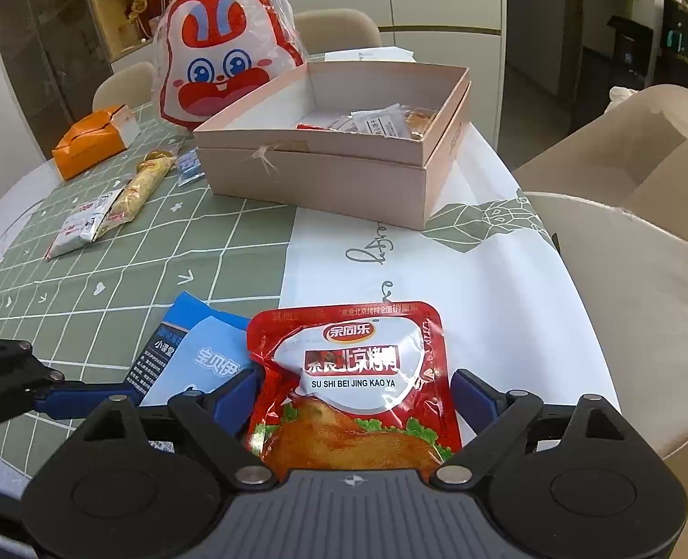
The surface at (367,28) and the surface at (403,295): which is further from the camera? surface at (367,28)
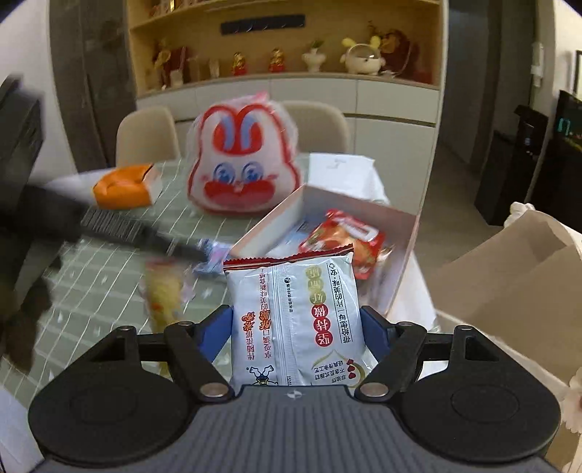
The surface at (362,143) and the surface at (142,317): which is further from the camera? surface at (362,143)
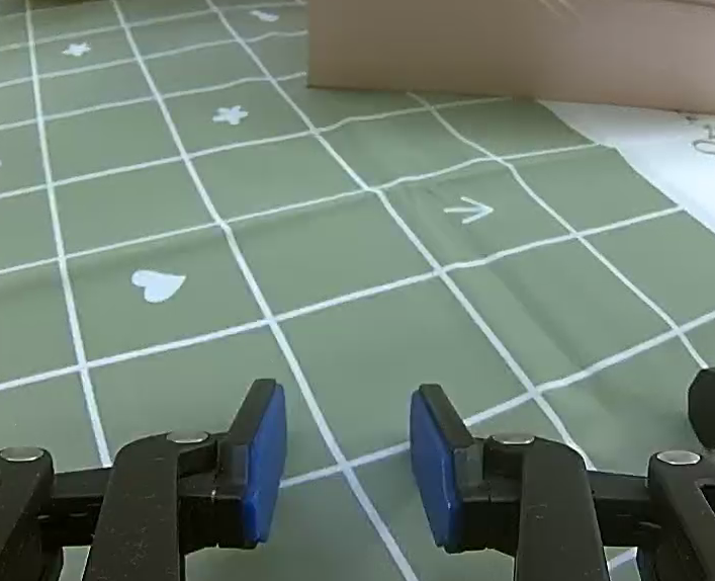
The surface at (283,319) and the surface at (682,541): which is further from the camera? surface at (283,319)
